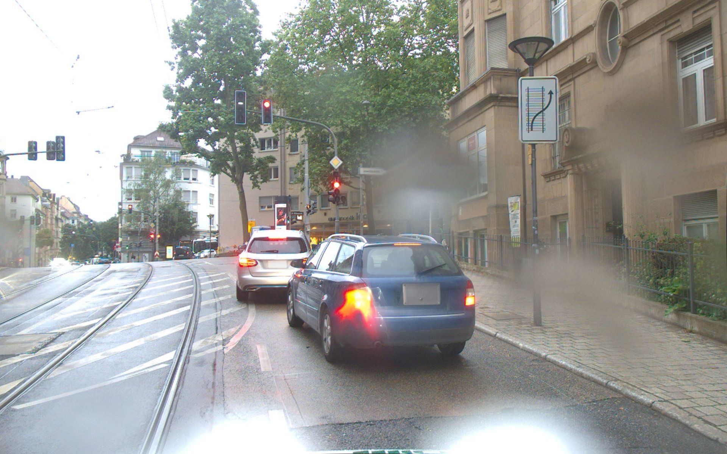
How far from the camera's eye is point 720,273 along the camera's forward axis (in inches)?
346

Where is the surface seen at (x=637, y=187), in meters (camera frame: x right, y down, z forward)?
(5.86, -0.75, 13.36)

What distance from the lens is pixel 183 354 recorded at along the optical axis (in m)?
7.56

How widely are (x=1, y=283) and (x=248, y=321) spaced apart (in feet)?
46.3

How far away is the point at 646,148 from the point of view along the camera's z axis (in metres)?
13.4

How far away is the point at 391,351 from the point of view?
21.5 feet

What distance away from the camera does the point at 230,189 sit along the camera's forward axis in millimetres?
66623

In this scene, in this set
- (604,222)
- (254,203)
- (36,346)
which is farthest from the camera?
(254,203)

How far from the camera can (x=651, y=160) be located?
13513 mm

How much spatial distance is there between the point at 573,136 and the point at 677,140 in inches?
118

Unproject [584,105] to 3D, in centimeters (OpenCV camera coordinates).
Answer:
(571, -299, 1622)

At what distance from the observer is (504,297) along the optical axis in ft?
41.8

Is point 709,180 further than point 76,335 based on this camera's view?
Yes

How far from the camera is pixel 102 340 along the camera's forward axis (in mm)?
8624

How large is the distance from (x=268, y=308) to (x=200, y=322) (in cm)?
235

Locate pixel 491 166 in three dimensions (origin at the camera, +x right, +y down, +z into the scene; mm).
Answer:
(3921, -1732, 19645)

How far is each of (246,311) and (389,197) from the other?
176ft

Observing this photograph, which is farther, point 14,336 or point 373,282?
point 14,336

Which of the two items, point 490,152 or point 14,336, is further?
point 490,152

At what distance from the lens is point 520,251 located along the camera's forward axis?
19.2m

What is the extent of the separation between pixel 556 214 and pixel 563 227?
43 centimetres

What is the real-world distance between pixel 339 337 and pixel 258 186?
158 ft

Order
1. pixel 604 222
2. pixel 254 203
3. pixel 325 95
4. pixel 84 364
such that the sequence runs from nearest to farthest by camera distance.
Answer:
pixel 84 364 < pixel 604 222 < pixel 325 95 < pixel 254 203
